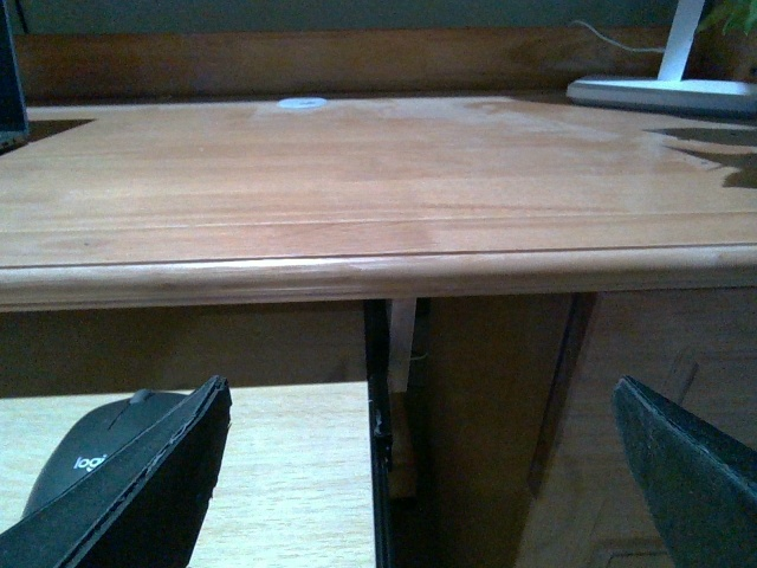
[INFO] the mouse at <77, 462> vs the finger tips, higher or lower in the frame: Lower
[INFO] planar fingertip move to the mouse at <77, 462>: Left by 13.2cm, down by 8.7cm
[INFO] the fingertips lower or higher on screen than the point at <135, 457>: Higher
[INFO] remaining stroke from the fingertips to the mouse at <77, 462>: 5.4cm
